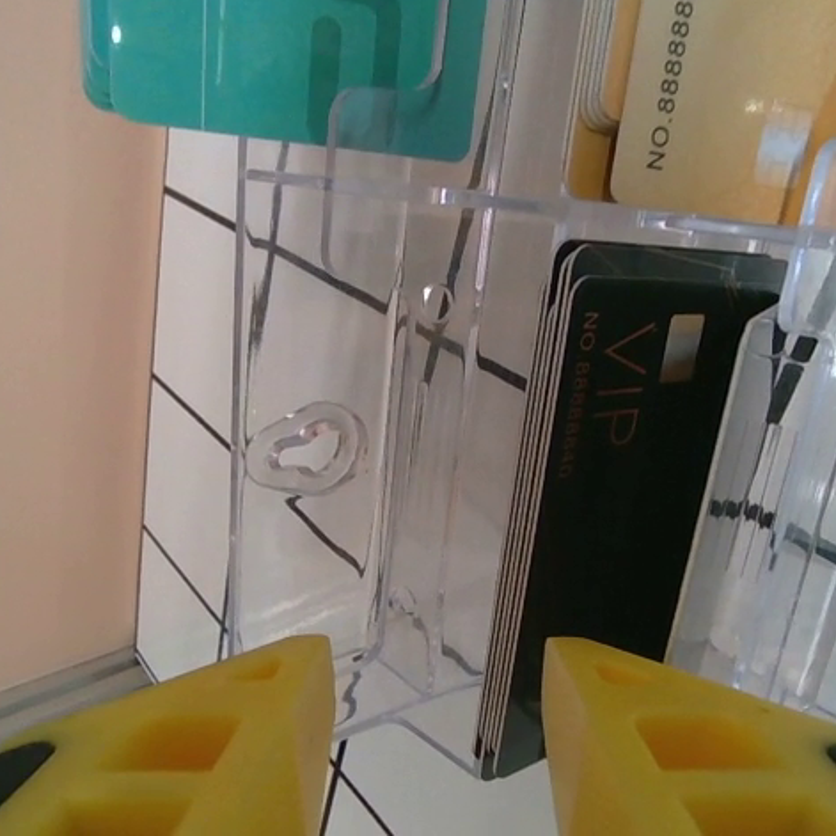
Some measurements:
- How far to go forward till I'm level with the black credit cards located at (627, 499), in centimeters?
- It's 2.7 cm.
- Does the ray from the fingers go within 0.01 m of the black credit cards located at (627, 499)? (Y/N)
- N.
